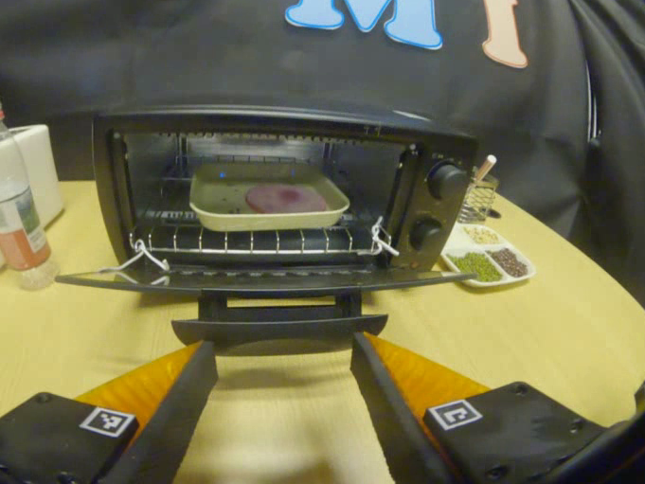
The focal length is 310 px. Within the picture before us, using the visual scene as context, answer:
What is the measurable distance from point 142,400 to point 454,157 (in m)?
0.32

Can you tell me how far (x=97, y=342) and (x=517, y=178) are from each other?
1.06m

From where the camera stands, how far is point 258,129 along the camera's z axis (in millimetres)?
216

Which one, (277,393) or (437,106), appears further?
(437,106)

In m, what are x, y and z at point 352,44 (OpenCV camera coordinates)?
(0.081, -0.446, 0.490)

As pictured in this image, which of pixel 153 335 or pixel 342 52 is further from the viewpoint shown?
pixel 342 52

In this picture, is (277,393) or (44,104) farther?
(44,104)

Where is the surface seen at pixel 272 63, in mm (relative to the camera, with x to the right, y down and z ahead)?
(-83, -382, 477)

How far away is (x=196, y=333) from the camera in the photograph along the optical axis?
0.15m

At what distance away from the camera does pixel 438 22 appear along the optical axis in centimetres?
49.5

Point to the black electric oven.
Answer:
(274, 193)

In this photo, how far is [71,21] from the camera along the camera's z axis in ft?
0.89

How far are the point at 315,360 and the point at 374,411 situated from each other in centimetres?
15.9

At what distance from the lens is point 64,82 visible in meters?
0.35

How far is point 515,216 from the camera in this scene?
0.63m

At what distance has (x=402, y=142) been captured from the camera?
0.852 ft

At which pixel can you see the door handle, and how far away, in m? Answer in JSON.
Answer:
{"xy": [277, 328], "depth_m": 0.159}

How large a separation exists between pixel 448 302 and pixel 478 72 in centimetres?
65.6

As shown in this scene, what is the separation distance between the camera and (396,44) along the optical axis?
0.51 metres
